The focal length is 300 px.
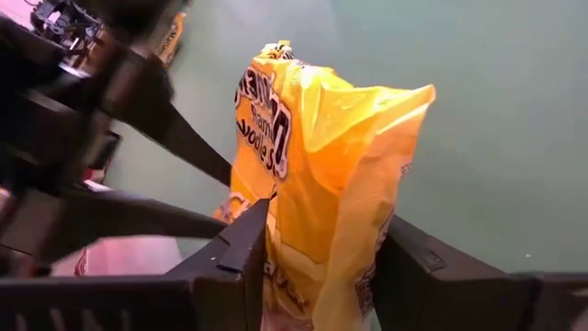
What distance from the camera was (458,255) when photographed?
0.221ft

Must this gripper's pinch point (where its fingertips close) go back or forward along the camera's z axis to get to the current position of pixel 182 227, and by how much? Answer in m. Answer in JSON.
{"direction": "forward", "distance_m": 0.022}

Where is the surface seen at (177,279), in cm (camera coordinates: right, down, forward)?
(-1.4, 1.4, 3.6)

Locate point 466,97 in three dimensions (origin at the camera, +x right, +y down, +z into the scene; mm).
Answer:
(75, -30, 129)

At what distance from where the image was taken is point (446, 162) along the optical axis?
123 millimetres

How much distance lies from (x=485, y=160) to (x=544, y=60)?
0.148 ft

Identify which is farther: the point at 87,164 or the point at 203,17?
the point at 203,17

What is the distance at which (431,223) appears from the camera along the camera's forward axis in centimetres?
11.8

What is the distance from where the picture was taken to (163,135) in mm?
129

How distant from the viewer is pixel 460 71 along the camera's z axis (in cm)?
13.6

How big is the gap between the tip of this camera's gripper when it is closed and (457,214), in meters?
0.05

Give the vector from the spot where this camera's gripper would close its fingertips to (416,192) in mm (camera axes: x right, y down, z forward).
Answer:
(42, -7, 17)

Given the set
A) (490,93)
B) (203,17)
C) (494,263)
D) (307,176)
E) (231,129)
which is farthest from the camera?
(203,17)

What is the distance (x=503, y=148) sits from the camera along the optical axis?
0.367ft

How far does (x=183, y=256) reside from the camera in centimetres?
21.8

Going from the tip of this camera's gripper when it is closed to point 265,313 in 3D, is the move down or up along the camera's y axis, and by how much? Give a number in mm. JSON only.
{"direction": "down", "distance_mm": 24}

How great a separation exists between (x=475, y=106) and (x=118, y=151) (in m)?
0.44

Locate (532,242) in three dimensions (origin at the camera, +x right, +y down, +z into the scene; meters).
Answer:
(0.077, 0.024, 0.095)

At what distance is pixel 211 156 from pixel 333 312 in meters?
0.09

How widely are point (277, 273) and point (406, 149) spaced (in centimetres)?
4.5

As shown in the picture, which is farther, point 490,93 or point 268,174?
point 490,93

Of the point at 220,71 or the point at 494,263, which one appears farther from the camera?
the point at 220,71

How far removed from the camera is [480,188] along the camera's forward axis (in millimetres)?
111

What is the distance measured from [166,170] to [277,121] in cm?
24.1

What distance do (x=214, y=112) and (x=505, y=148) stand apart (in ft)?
0.75

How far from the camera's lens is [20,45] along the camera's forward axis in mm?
103

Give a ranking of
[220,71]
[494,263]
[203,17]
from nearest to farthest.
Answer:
[494,263] → [220,71] → [203,17]
